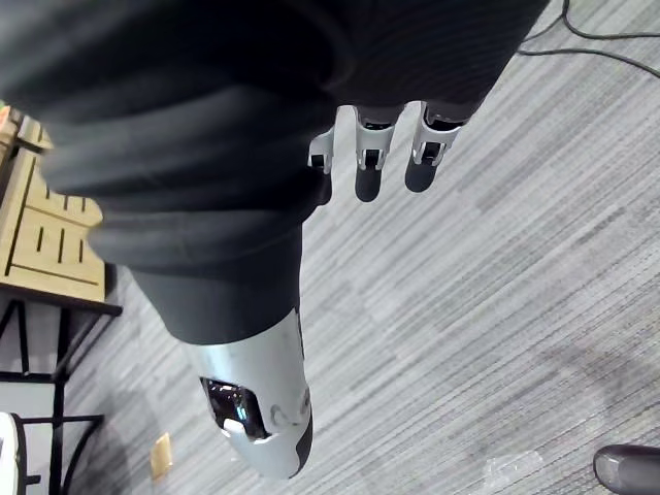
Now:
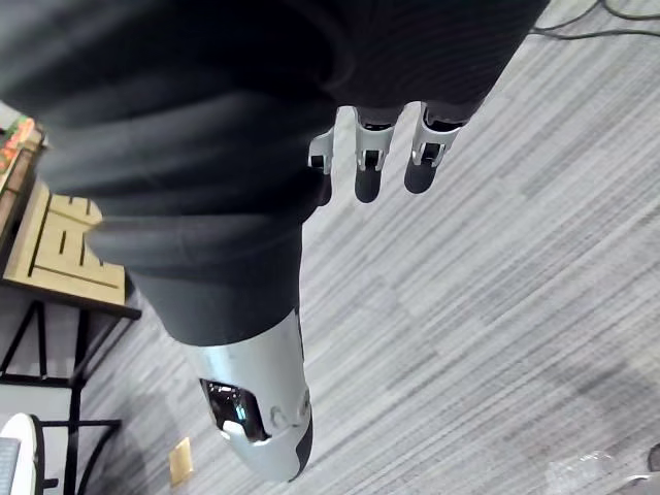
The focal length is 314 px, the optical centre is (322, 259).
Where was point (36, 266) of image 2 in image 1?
[13, 265]
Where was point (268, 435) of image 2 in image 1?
on the gripper
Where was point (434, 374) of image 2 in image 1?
[392, 377]
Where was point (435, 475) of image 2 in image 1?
[389, 470]
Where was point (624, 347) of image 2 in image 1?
[556, 356]
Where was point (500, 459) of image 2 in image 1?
[446, 456]
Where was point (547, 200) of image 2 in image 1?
[498, 215]
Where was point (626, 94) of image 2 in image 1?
[577, 114]
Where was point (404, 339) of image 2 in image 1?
[367, 343]
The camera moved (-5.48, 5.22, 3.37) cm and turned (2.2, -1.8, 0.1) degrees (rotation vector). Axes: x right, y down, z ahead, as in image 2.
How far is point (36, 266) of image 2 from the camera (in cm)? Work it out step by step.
Match in image 1: (13, 265)
Lens distortion: small
Without the rotation = (13, 265) rotated by (-2.2, 1.8, -0.1) degrees = (31, 277)
Disparity in y = 277 - 266 = 11 px
Pixels from centre = 277 - 259 = 18 px
Depth = (focal length · move down - pixels from centre · move ahead) / disparity = (314 · 5.22 - 18 · 3.37) / 11 = (1639.08 - 60.66) / 11 = 1578.42 / 11 = 143.5 cm
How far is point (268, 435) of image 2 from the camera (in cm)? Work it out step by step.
Match in image 1: it moves with the camera, so can't triangulate
Depth ≈ 7.5 cm
